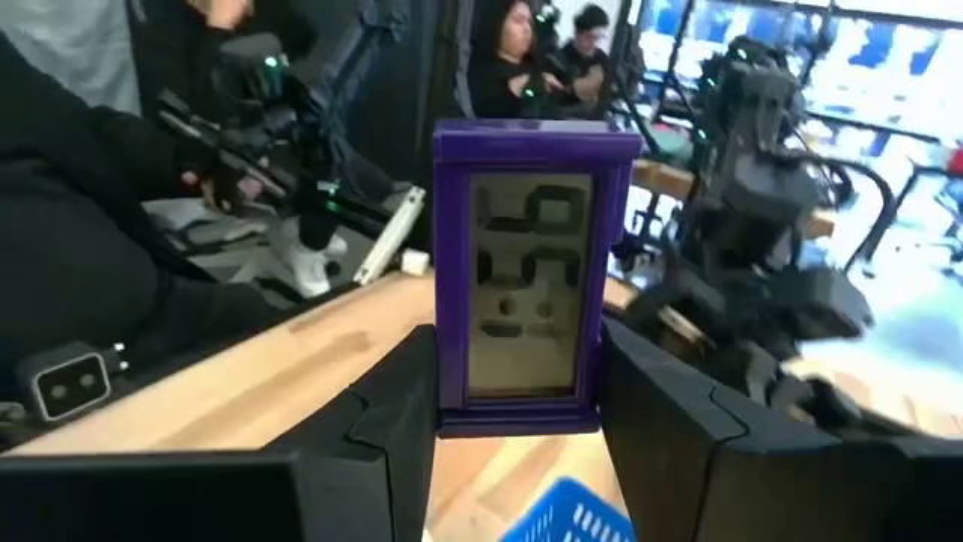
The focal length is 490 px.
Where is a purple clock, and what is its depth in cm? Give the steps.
Pixel: (530, 173)
Edges: (437, 278), (604, 278)
Span in pixels = 604 - 437 = 167 px
Physical span ~ 3.1 cm
Depth = focal length * physical span / span in pixels = 490 * 3.1 / 167 = 9.1 cm
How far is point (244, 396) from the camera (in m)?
0.436
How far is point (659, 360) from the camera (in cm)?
8.6
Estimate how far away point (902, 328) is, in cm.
235.7
